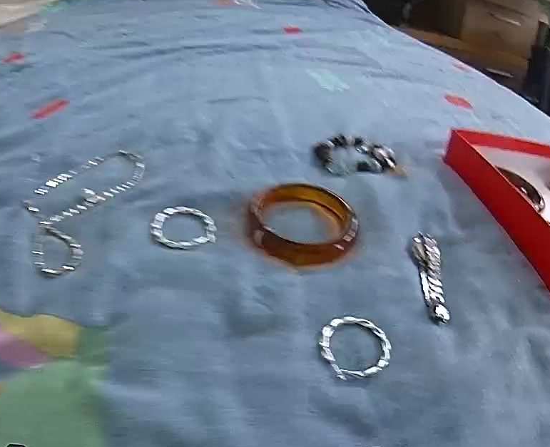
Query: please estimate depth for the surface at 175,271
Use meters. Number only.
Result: 0.261
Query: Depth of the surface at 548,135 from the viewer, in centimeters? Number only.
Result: 57.7
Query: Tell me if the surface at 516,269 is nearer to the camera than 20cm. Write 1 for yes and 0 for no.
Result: 0
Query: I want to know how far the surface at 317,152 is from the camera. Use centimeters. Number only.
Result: 38.6
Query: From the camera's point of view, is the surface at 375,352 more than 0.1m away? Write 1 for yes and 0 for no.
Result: 1
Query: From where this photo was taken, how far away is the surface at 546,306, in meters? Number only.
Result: 0.271
